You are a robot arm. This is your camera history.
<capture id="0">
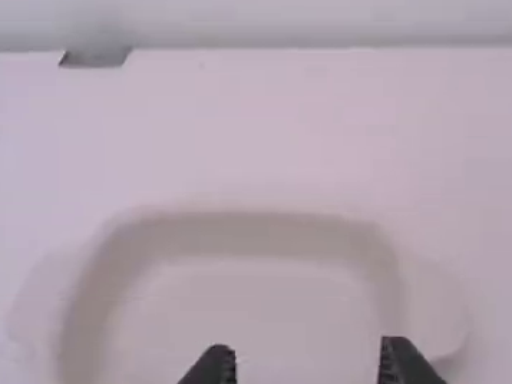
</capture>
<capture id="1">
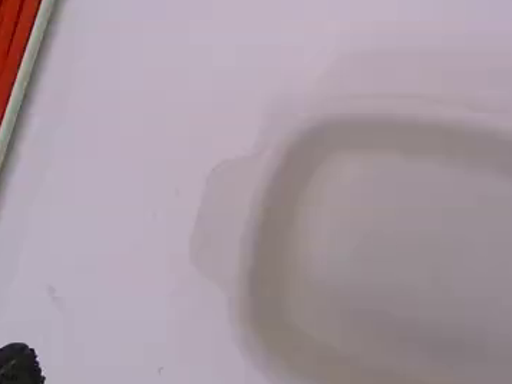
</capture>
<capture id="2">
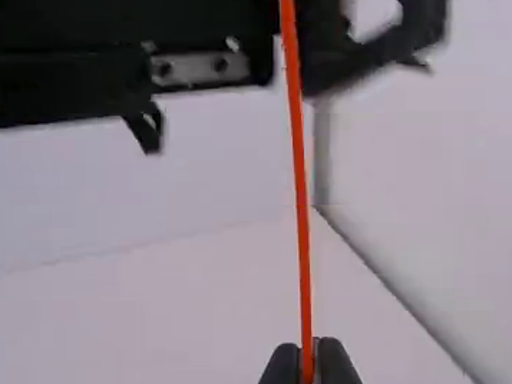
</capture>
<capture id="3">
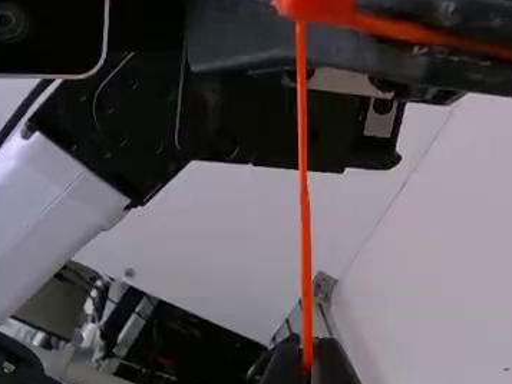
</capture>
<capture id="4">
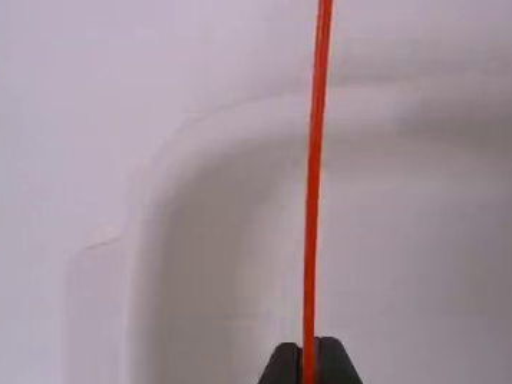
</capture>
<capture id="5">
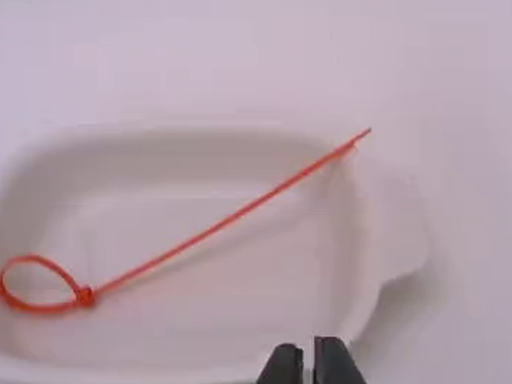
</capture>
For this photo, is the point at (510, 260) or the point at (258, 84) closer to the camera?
the point at (510, 260)
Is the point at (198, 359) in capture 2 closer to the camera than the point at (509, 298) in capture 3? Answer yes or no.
no
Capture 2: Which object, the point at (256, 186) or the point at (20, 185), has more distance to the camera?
the point at (256, 186)
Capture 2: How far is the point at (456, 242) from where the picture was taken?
660 mm
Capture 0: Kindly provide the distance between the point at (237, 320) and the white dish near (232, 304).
12 mm
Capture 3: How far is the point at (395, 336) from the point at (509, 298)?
184 mm
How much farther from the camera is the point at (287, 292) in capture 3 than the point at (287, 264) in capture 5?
611 mm
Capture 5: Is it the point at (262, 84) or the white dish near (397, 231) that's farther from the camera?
the point at (262, 84)
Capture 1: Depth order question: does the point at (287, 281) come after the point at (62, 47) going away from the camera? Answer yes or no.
no
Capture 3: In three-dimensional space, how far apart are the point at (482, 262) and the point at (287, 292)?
357 mm
